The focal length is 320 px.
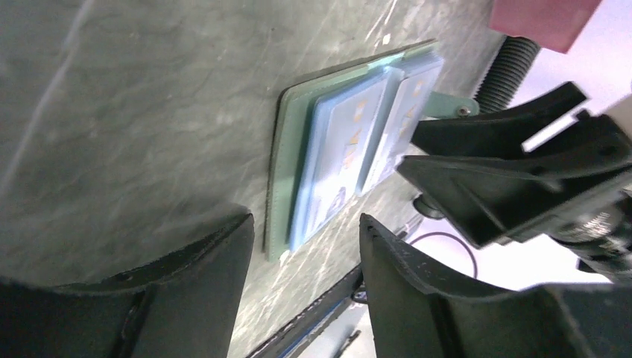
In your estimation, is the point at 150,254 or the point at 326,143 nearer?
the point at 150,254

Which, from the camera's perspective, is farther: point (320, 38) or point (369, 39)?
point (369, 39)

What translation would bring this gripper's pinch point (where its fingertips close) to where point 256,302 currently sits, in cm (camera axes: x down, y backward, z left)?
(6.4, -6.7, 3.3)

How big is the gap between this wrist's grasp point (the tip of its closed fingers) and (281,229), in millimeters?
31

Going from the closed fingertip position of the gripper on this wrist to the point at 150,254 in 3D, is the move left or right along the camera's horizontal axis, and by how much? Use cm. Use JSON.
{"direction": "left", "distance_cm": 5.1}

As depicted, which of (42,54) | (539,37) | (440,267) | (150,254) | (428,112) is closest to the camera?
(42,54)

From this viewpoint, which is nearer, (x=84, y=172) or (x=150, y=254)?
(x=84, y=172)

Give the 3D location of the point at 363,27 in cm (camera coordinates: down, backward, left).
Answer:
(-6.9, -14.4, -2.2)

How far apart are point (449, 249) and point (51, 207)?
33.02 inches

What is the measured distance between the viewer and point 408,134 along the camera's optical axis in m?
0.238

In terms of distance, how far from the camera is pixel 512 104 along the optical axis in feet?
2.248

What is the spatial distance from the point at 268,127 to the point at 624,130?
20.7 centimetres

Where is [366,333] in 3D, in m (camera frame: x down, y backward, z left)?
(0.488, -1.030, -0.165)

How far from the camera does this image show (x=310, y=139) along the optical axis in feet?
0.461

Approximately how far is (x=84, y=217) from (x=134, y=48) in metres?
0.046

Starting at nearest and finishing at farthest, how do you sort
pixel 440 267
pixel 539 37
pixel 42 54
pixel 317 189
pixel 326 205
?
pixel 42 54 → pixel 440 267 → pixel 317 189 → pixel 326 205 → pixel 539 37

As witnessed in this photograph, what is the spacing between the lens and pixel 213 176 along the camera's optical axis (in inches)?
4.61

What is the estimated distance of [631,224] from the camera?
20.8 centimetres

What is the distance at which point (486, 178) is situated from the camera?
0.205 m

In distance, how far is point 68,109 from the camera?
6.9 cm

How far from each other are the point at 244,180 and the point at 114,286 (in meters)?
0.070

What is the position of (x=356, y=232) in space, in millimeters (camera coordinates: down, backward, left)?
(54, -338, -43)

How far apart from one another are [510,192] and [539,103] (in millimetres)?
78

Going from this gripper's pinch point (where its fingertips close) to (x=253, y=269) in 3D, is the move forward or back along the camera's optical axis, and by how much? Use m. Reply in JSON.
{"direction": "forward", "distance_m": 0.035}

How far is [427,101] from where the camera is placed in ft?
0.820

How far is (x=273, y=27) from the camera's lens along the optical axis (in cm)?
10.2

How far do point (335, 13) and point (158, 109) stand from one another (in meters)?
0.078
